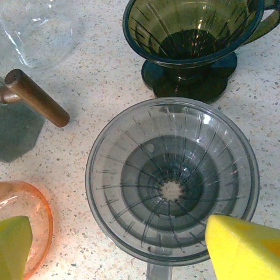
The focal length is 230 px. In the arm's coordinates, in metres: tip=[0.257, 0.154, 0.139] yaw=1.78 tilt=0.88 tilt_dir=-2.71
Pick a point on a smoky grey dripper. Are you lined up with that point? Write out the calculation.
Smoky grey dripper: pixel (172, 181)
Where the gripper would land if lowered vertically: (143, 230)
Gap right in the picture ≈ 0.021 m
Gap up in the picture ≈ 0.045 m
Picture right, in the arm's axes = (cos(yaw), sin(yaw)) = (cos(1.78), sin(1.78)) = (-0.208, 0.978)
Picture up, in the arm's axes = (-sin(yaw), cos(yaw)) = (-0.978, -0.208)
Move = gap right × picture right + gap up × picture up = 0.021 × (-0.208, 0.978) + 0.045 × (-0.978, -0.208) = (-0.048, 0.011) m
Goal = tip + move = (0.257, 0.154) + (-0.048, 0.011) = (0.209, 0.165) m
Distance to move = √((-0.048)² + 0.011²) = 0.049 m
Lined up (within 0.02 m)? 0.049 ≥ 0.02, so no
